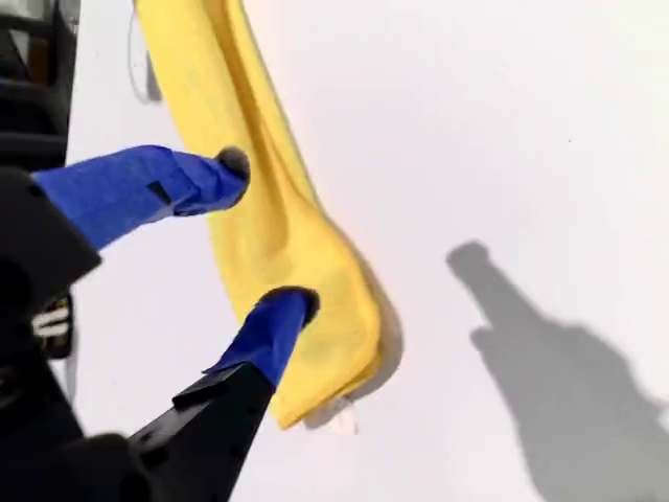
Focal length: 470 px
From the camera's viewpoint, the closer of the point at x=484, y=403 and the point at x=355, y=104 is the point at x=484, y=403.
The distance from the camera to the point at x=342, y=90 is 240 millimeters.
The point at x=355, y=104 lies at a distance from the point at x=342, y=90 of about 12 millimeters.
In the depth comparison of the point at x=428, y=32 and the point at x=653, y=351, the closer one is the point at x=653, y=351.
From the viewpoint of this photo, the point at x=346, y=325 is 242 millimeters away.
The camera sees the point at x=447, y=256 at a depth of 208 millimeters.
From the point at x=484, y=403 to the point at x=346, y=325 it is 75 millimeters.
